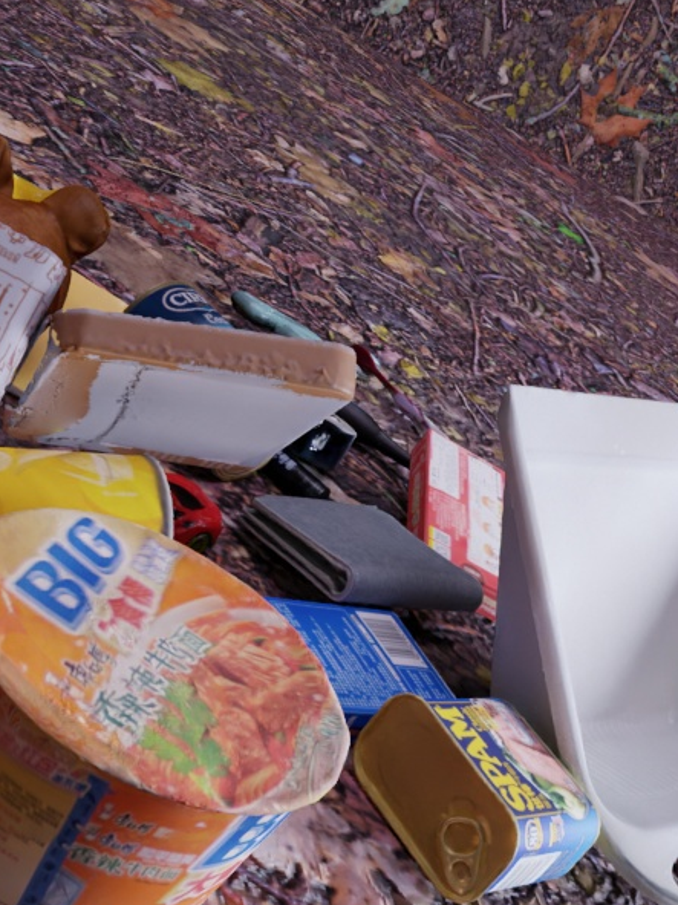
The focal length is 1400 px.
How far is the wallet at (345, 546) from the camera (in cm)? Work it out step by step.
Edge pixels: (252, 546), (472, 574)
True span ≈ 13.3 cm
Span in the image = √((472 - 252)² + (574 - 546)²) = 222 px
Depth = focal length × true span / span in the image = 1400 × 13.3 / 222 = 83.9 cm
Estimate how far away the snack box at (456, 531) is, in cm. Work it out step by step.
Edge pixels: (430, 426), (492, 619)
True span ≈ 14.0 cm
Span in the image = √((492 - 430)² + (619 - 426)²) = 203 px
Depth = focal length × true span / span in the image = 1400 × 14.0 / 203 = 96.6 cm
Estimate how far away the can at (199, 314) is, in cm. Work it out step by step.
Edge pixels: (158, 287), (258, 469)
True span ≈ 13.0 cm
Span in the image = √((258 - 158)² + (469 - 287)²) = 208 px
Depth = focal length × true span / span in the image = 1400 × 13.0 / 208 = 87.5 cm
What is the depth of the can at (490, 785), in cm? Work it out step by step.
Edge pixels: (396, 695), (545, 880)
True span ≈ 11.7 cm
Span in the image = √((545 - 396)² + (880 - 695)²) = 238 px
Depth = focal length × true span / span in the image = 1400 × 11.7 / 238 = 68.8 cm
